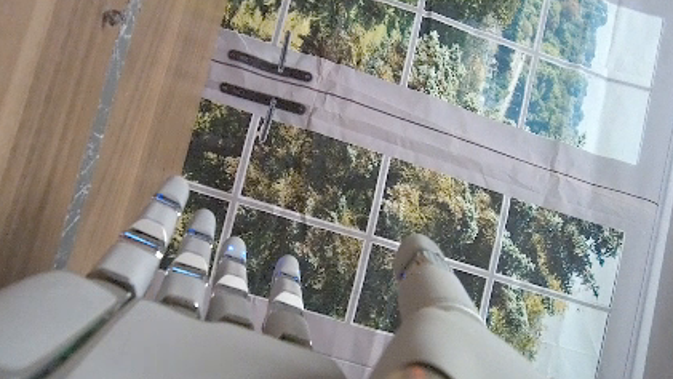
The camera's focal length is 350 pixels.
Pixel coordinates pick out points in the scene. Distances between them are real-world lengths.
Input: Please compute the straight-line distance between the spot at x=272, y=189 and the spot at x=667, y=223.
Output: I'd say 635 mm.
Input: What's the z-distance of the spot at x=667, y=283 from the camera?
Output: The camera is 628 mm from the spot at x=667, y=283.
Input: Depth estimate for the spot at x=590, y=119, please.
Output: 640 mm.
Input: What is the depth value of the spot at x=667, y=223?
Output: Close to 642 mm.
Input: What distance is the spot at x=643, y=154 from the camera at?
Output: Maybe 650 mm.
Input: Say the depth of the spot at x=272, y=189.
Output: The spot at x=272, y=189 sits about 504 mm away.
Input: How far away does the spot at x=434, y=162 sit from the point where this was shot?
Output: 565 mm.
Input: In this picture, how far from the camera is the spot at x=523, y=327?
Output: Somewhere near 561 mm.
